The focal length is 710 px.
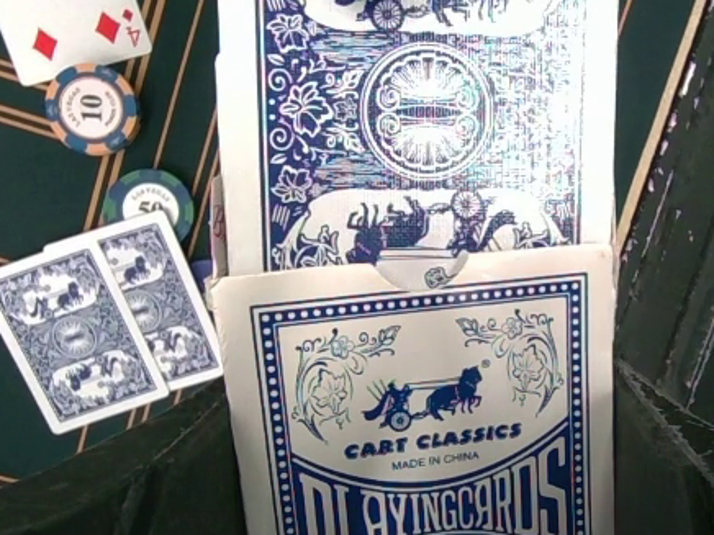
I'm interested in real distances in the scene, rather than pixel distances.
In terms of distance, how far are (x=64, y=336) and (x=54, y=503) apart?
312 millimetres

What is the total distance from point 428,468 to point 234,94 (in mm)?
66

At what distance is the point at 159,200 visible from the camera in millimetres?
353

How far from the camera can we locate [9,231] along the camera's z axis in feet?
1.215

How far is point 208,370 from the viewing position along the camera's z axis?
0.371 meters

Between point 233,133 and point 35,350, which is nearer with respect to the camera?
point 233,133

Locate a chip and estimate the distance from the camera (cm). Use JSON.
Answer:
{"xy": [90, 107], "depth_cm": 34.1}

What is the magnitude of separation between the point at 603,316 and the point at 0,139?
332mm

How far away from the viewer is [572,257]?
11.1 cm

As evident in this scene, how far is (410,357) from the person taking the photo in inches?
4.45

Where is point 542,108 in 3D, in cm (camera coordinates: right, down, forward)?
(3.0, -2.6, 11.0)

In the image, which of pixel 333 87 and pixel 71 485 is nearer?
pixel 71 485

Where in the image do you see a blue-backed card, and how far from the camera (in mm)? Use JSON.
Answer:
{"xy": [420, 69], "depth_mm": 108}

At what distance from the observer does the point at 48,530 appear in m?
0.070

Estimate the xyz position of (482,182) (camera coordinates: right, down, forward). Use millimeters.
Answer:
(20, -14, 110)

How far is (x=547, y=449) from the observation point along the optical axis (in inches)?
4.58

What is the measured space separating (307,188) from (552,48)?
45mm

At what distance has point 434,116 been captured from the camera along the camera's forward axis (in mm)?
109

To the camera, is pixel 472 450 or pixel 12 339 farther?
pixel 12 339
